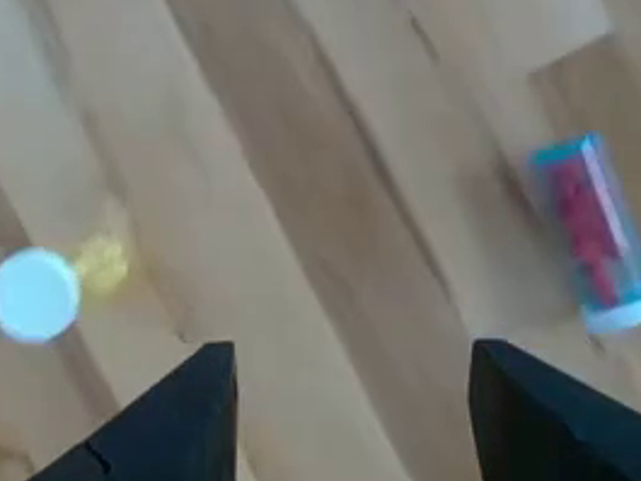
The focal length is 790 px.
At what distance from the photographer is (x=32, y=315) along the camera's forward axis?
21.9 cm

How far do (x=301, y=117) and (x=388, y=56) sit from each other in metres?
0.04

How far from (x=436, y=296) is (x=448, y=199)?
0.04 m

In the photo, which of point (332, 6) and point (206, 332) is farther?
point (206, 332)

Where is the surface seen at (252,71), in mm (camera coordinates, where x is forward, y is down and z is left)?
(278, -60, 24)

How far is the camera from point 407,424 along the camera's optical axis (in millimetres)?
292

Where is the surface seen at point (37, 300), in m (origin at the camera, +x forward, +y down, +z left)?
(0.218, 0.017, 0.080)

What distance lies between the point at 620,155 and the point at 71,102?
0.645 feet

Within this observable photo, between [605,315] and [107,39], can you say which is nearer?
[605,315]

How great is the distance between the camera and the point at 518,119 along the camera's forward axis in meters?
0.27

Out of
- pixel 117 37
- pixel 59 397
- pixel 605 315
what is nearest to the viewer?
pixel 605 315

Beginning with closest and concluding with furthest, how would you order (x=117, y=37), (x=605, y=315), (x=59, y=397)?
(x=605, y=315) < (x=117, y=37) < (x=59, y=397)

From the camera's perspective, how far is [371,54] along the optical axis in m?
0.27

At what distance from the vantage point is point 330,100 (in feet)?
0.91

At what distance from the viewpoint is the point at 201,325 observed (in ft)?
0.96

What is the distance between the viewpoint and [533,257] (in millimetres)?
279

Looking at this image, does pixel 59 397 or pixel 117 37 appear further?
pixel 59 397

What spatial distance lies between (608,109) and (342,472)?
16.2cm

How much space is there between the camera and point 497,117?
0.27 metres

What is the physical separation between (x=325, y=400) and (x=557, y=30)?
0.508 ft

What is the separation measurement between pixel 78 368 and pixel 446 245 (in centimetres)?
14.8

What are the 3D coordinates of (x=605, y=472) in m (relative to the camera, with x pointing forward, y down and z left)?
(0.070, 0.021, -0.025)

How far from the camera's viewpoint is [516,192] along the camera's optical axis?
27.6 centimetres
